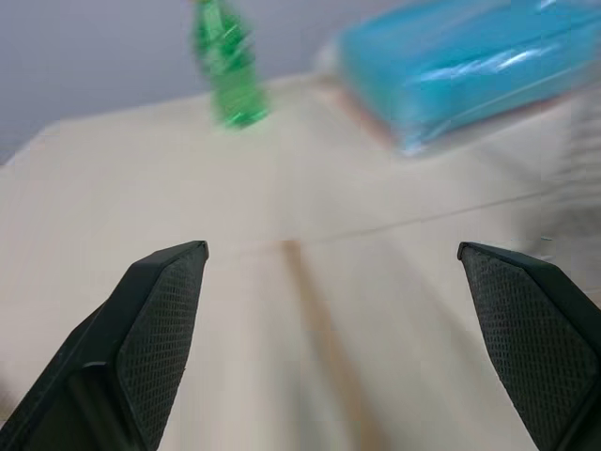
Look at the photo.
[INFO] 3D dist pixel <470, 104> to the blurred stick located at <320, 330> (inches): 9
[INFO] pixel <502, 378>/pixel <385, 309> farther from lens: pixel <385, 309>
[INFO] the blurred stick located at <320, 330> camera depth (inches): 8
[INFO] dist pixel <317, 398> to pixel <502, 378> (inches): 4
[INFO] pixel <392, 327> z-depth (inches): 8
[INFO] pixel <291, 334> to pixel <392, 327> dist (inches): 2
